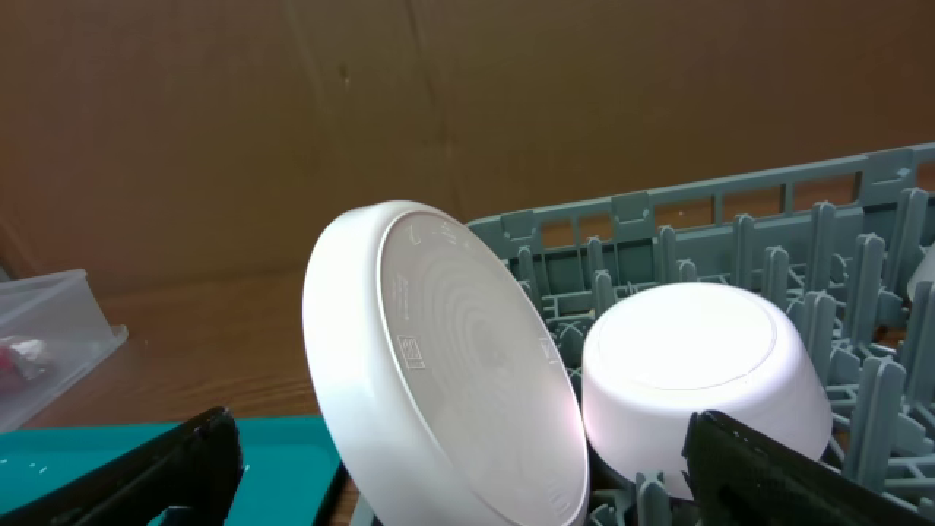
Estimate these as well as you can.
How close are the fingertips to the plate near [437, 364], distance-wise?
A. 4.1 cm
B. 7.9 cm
B. 7.9 cm
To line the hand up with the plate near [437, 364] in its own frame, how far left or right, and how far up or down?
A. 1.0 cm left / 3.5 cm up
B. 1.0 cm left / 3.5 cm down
B. 1.0 cm left / 3.5 cm down
